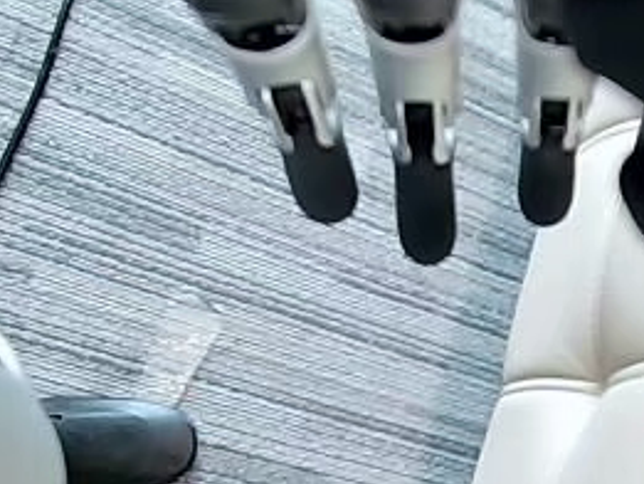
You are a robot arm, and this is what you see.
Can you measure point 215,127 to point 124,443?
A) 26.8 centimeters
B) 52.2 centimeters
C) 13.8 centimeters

A

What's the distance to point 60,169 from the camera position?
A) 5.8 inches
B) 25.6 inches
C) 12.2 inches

B

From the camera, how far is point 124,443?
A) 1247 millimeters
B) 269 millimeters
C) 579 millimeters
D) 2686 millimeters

C

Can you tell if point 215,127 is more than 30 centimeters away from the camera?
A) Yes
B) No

A

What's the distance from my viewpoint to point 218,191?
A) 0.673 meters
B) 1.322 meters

A

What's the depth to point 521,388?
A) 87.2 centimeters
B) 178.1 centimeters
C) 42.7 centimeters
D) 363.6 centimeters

C

